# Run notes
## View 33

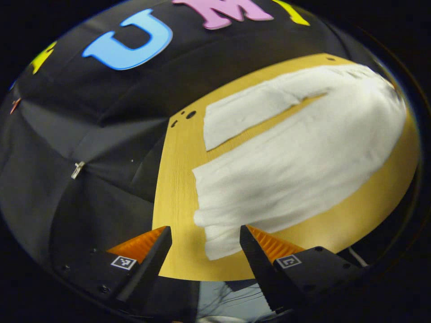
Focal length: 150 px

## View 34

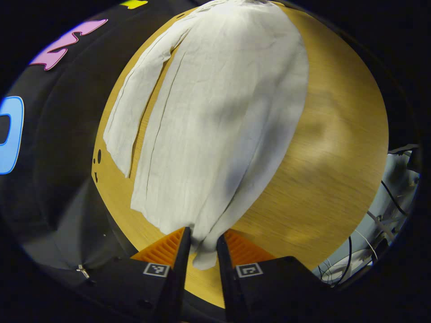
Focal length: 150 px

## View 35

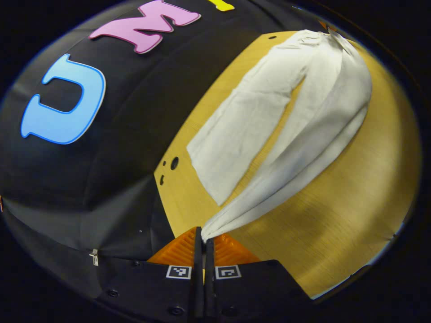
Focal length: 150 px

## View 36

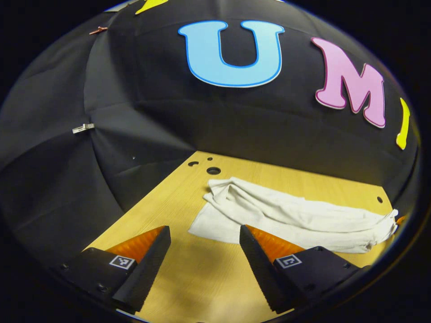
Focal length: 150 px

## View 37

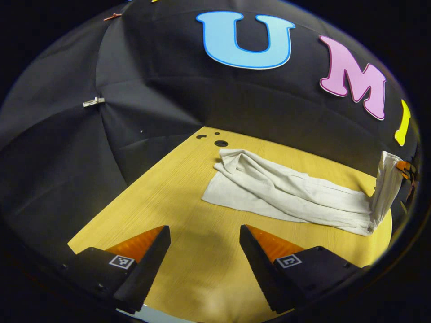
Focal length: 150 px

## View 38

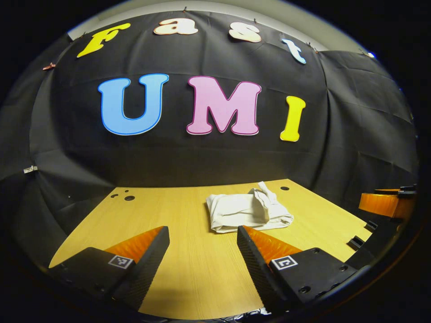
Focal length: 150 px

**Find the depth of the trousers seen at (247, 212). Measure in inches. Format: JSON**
{"result_in": 18.3}

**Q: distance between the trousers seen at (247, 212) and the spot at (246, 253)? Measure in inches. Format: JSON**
{"result_in": 15.2}

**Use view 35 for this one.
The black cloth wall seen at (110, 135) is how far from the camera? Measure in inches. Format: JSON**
{"result_in": 15.1}

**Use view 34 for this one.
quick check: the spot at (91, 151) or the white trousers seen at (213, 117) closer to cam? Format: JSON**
{"result": "white trousers seen at (213, 117)"}

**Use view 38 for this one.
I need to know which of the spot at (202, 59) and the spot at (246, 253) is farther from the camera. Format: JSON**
{"result": "spot at (202, 59)"}

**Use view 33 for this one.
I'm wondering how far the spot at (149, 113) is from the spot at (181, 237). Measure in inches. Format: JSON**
{"result_in": 23.2}

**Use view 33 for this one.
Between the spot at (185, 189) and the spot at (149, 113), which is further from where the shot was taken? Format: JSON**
{"result": "spot at (149, 113)"}

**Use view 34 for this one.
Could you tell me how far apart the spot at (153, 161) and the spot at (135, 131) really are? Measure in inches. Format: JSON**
{"result_in": 4.1}

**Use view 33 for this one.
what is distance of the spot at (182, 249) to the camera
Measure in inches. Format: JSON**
{"result_in": 9.3}

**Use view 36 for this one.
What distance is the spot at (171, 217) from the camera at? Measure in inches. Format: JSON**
{"result_in": 13.3}

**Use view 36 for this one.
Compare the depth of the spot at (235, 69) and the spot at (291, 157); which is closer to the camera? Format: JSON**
{"result": "spot at (235, 69)"}

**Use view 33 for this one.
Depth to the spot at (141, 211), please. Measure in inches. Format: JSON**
{"result_in": 23.5}

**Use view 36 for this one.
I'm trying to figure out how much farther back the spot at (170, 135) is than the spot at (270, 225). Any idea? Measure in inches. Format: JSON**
{"result_in": 11.5}

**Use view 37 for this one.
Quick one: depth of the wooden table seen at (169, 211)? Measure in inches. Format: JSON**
{"result_in": 11.8}

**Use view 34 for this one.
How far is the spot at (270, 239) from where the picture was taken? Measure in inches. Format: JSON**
{"result_in": 4.2}

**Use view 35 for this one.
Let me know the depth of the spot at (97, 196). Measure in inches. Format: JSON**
{"result_in": 16.7}

